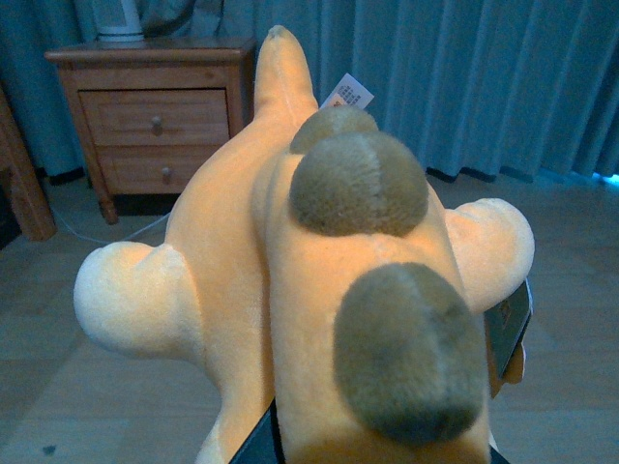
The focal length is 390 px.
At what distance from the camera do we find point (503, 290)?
0.460 ft

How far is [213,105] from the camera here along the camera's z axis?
1.021m

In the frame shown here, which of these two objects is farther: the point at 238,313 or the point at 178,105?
the point at 178,105

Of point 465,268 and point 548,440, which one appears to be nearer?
point 465,268

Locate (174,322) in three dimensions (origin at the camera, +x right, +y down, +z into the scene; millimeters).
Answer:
(-46, 29, 130)

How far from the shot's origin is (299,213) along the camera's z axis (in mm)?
70

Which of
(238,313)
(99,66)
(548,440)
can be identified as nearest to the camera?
(238,313)

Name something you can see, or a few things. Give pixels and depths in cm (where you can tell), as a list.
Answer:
- nightstand (160,116): 103.4 cm
- orange-yellow plush animal (243,243)

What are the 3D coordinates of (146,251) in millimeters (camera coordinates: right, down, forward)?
(-64, 6, 150)

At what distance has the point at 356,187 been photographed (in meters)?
0.065

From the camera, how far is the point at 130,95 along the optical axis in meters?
1.005

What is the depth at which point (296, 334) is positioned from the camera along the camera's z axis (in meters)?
0.065

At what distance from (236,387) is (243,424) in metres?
0.012

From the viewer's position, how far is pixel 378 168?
67mm

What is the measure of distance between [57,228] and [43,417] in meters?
0.671

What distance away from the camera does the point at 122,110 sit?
102.6 cm

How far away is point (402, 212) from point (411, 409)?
0.105 feet

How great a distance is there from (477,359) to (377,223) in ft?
0.088
